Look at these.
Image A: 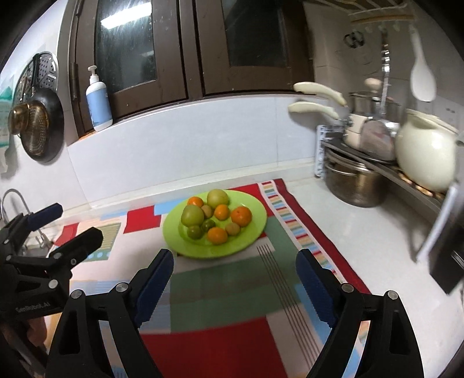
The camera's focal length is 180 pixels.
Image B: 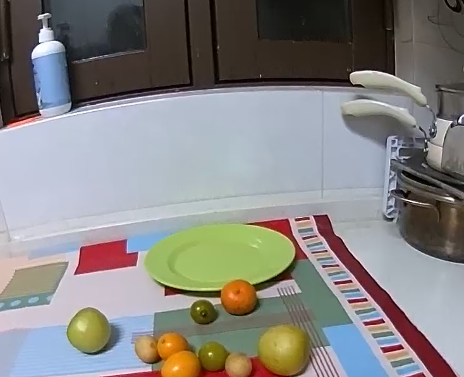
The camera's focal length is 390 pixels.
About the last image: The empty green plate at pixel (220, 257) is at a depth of 589 mm.
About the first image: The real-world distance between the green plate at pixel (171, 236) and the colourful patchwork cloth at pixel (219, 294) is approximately 160 mm.
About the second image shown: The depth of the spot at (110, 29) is 662 mm.
